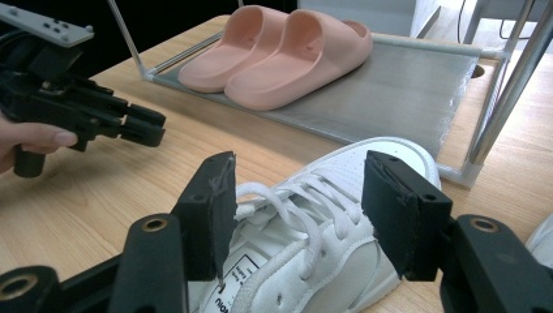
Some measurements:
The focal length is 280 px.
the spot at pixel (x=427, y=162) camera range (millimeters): 197
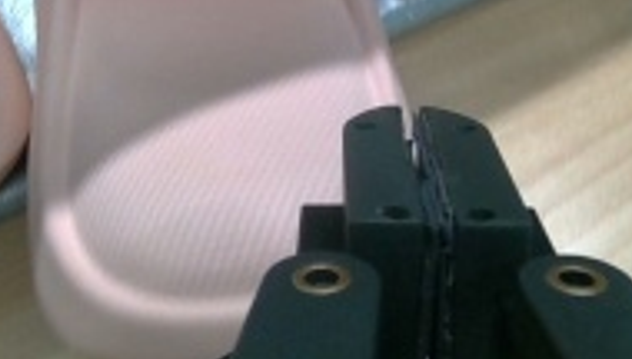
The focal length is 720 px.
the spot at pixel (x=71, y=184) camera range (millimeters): 154
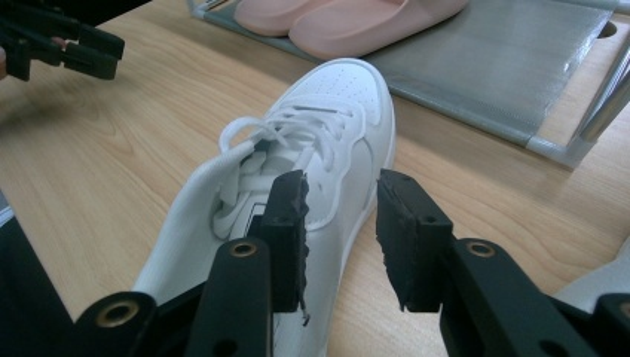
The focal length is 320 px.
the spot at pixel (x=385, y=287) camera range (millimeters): 197
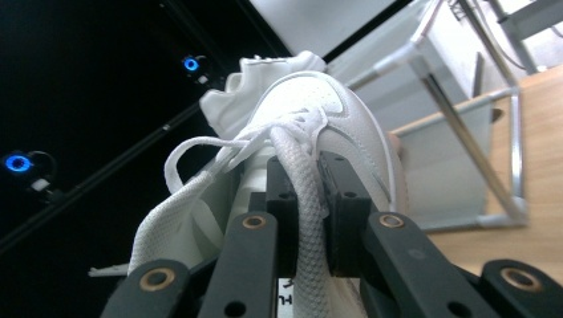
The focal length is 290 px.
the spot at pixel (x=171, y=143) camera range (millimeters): 1391
